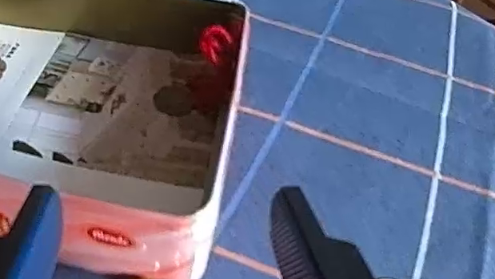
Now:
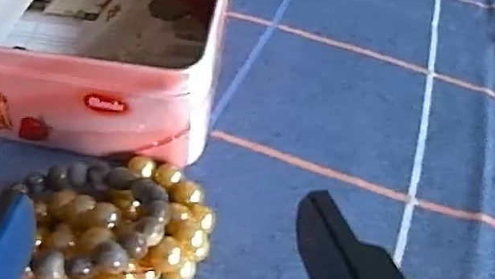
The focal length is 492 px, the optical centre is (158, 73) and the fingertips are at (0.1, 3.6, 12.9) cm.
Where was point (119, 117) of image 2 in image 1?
[123, 249]
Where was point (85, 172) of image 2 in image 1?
out of view
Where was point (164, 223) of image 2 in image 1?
out of view
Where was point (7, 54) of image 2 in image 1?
[9, 178]
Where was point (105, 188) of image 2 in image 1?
out of view
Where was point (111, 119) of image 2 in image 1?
[115, 250]
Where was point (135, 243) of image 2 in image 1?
out of view
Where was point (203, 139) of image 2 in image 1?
[206, 261]
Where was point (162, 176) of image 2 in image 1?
out of view
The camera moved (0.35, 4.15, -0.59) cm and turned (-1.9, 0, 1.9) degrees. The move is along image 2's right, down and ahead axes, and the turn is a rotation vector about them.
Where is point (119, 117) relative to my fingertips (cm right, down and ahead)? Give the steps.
Same point in image 1: (123, 249)
Lens distortion: small
Without the rotation = (123, 249) rotated by (1.9, 0, -1.9) degrees = (129, 232)
Disparity in y = 232 - 117 = 115 px
Pixels from centre = 232 - 73 = 159 px
Depth = (focal length * move down - pixels from centre * move ahead) / disparity = (492 * 4.15 - 159 * (-0.59)) / 115 = (2041.8 - (-93.81)) / 115 = 2135.61 / 115 = 18.6 cm
Right of the camera = (x - centre x) * depth / focal length = (119 - 158) * 18.6 / 492 = -1.5 cm
Down from the camera = (y - centre y) * depth / focal length = (117 - 73) * 18.6 / 492 = 1.7 cm
From the fingertips = (right, down, depth) - fingertips = (-1.5, 1.7, 18.6) - (0.1, 3.6, 12.9) = (-1.6, -1.9, 5.7) cm
Between the fingers? no
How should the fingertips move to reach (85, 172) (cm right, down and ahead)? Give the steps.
Same point in image 1: out of view, so can't triangulate
Estimated depth ~ 17.0 cm
Right of the camera = (x - centre x) * depth / focal length = (85 - 158) * 17.0 / 492 = -2.5 cm
Down from the camera = (y - centre y) * depth / focal length = (172 - 73) * 17.0 / 492 = 3.4 cm
From the fingertips = (right, down, depth) - fingertips = (-2.5, 3.4, 17.0) - (0.1, 3.6, 12.9) = (-2.6, -0.2, 4.1) cm
Between the fingers? no
